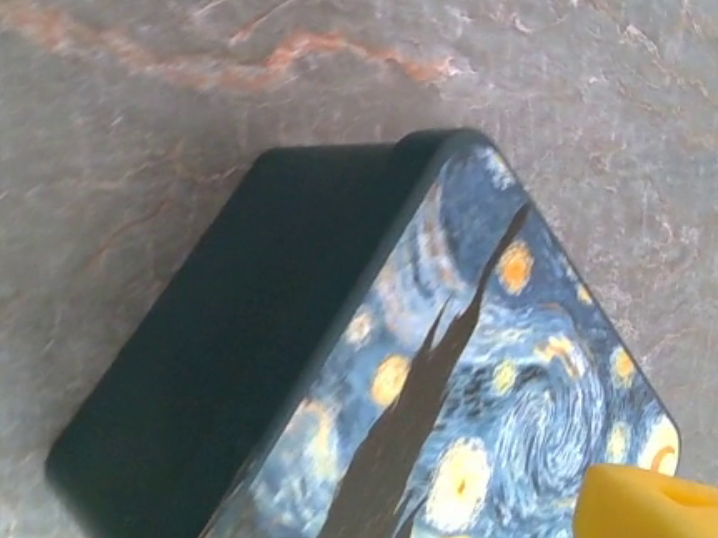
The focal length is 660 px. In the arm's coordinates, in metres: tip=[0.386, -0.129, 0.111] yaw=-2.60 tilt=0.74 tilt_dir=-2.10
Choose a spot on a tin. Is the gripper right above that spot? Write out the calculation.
Tin: at (247, 350)
Where the gripper would land: (47, 350)
Gap right in the image ~ 0.026 m
Gap up in the image ~ 0.006 m
Image right, in the arm's axes = (cos(yaw), sin(yaw)) = (cos(-2.60), sin(-2.60)) = (-0.857, -0.516)
Image up, in the arm's axes = (-sin(yaw), cos(yaw)) = (0.516, -0.857)
Move = gap right * image right + gap up * image up = 0.026 * (-0.857, -0.516) + 0.006 * (0.516, -0.857) = (-0.019, -0.019) m
Target = tip + move = (0.386, -0.129) + (-0.019, -0.019) = (0.367, -0.148) m
Length of the move = sqrt((-0.019)**2 + (-0.019)**2) = 0.027 m
Lined up (within 0.02 m)? 0.027 >= 0.02, so no
